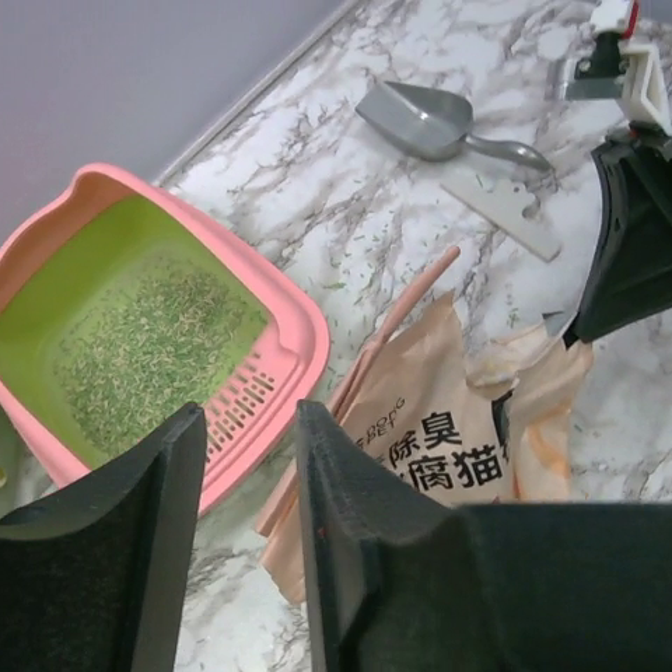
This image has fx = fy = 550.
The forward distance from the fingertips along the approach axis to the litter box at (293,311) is 0.250 m.
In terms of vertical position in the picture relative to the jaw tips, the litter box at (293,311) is further up.
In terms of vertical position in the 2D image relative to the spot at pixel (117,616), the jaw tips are further up.
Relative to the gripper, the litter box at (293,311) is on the right.
